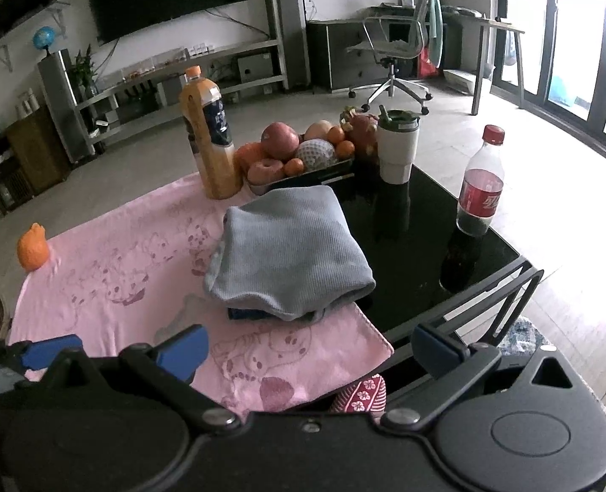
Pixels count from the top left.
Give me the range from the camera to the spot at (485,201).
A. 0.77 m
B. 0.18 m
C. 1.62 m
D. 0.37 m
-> D
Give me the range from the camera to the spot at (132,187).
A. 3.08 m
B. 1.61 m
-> B
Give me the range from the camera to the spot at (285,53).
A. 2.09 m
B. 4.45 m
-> A
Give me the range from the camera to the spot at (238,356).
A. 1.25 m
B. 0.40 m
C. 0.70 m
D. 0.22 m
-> B
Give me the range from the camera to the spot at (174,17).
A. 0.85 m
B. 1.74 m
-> B
